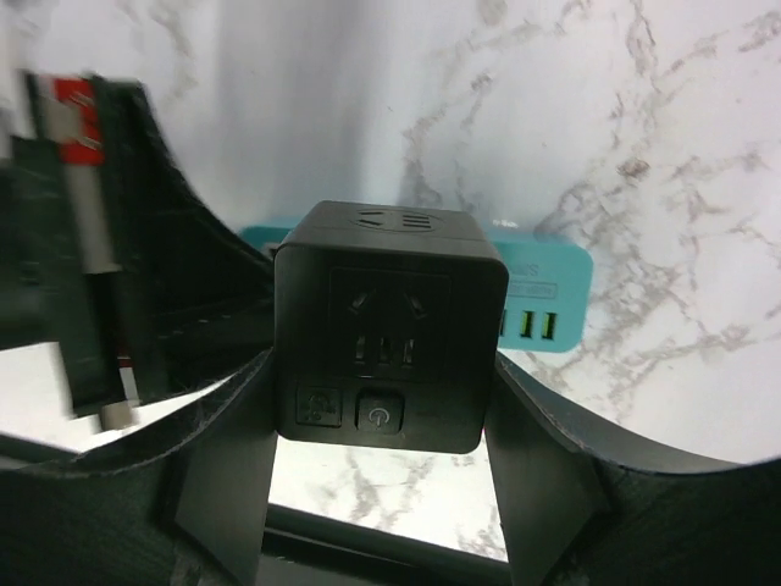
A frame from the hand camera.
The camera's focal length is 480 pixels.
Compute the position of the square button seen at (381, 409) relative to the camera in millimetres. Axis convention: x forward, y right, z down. (128, -2, 31)
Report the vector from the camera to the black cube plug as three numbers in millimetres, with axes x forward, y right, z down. (120, 0, 0)
